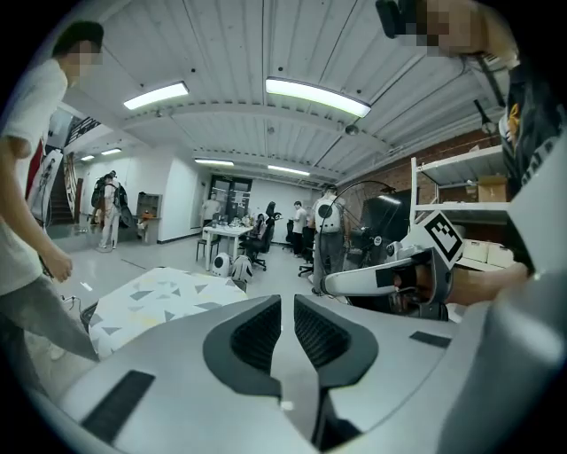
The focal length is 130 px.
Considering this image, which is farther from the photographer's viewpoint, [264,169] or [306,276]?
[264,169]

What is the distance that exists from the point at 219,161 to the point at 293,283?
12.341ft

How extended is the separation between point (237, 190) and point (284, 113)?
12.793ft

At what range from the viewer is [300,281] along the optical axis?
251.0cm

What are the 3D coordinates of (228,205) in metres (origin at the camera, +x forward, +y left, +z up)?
(5.268, 2.373, 0.960)

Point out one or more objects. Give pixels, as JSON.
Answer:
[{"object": "tablecloth", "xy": [164, 296]}]

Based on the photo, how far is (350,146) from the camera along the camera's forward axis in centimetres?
257.0

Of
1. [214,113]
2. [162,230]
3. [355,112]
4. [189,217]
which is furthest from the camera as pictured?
[189,217]

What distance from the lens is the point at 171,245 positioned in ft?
9.990

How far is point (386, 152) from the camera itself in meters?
2.090

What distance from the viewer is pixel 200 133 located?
103.63 inches

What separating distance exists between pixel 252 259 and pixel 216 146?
3434 millimetres

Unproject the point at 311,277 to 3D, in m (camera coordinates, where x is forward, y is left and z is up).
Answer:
(2.516, -0.512, -0.958)

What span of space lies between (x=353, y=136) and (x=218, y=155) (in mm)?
3842

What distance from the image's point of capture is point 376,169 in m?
2.556

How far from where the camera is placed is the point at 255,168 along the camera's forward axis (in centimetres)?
454.7

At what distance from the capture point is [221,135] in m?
2.762

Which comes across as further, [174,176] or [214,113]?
[174,176]
